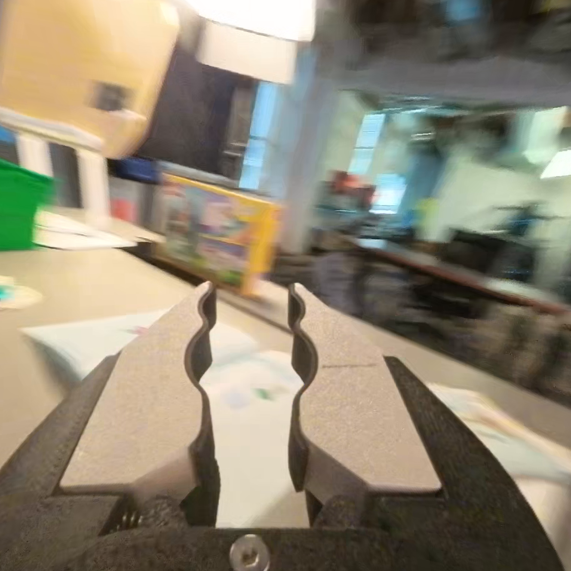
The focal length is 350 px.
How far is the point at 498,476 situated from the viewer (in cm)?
6.5

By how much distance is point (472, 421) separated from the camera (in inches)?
13.35

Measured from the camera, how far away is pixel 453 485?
0.06m

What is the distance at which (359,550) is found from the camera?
0.159 ft

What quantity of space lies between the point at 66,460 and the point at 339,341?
72 millimetres

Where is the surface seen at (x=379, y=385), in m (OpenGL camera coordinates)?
(0.023, -0.026, -0.086)

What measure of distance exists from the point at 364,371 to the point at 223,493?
140 mm

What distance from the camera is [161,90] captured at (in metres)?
1.61

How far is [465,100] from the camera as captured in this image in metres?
4.54

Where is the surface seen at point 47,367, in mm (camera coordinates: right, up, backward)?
(-182, -64, -241)

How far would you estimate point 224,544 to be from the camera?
0.05m

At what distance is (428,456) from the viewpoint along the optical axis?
6.8cm

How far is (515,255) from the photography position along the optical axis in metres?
4.88

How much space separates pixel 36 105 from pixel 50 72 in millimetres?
55

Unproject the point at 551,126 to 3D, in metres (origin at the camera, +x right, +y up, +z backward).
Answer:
(3.332, 1.943, -5.003)
